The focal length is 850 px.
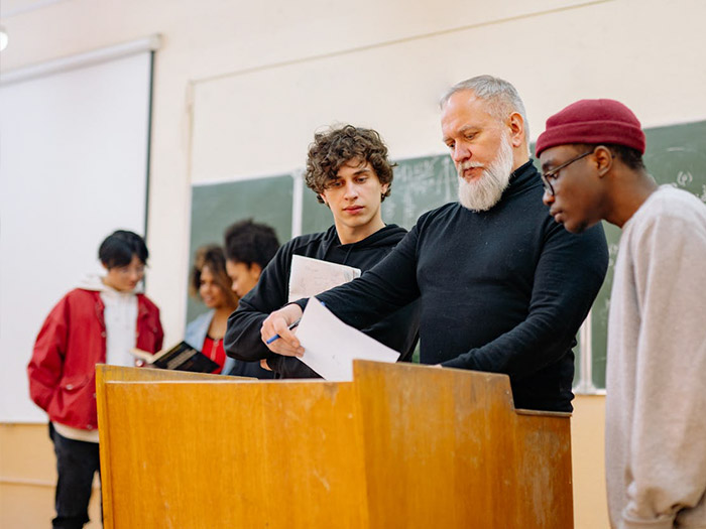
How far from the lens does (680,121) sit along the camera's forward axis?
370 centimetres

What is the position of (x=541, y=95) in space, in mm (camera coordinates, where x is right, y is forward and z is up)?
(898, 4074, 809)

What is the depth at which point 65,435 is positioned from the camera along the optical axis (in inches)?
153

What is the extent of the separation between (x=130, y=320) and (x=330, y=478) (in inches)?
120

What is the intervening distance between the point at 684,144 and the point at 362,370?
2819 mm

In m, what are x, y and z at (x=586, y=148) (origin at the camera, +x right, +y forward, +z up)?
(0.43, 1.58, 0.22)

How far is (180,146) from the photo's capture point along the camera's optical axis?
5.28 metres

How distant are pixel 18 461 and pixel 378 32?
11.4 ft

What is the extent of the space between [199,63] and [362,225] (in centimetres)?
320

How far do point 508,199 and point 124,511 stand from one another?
3.63 feet

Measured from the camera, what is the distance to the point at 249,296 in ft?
8.27

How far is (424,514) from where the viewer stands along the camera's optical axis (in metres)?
1.45

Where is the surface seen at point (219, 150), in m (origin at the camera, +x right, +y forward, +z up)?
(-0.80, 5.14, 0.69)

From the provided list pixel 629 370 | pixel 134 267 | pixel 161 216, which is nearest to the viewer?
pixel 629 370

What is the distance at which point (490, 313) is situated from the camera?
1.87 m

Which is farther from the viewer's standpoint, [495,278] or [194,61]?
[194,61]

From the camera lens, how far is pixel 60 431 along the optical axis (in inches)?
153

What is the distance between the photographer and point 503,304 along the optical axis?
1.87m

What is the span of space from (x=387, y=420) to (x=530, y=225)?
2.33 ft

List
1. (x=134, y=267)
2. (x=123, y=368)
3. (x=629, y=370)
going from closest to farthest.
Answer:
(x=629, y=370) → (x=123, y=368) → (x=134, y=267)

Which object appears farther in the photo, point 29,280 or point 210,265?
point 29,280

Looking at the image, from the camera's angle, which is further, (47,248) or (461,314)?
(47,248)

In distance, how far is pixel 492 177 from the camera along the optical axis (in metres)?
2.01
